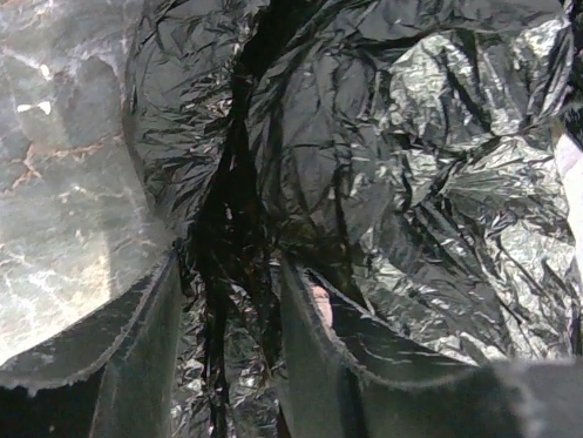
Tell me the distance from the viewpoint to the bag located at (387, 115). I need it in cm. 13.1 centimetres
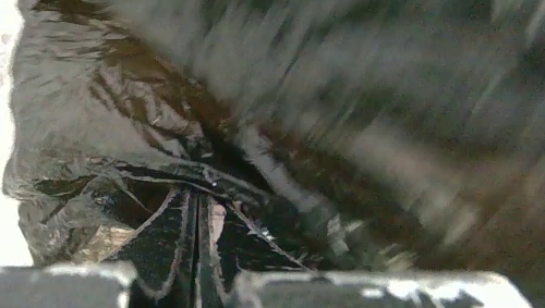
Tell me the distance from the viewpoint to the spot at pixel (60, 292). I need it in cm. 3.2 centimetres
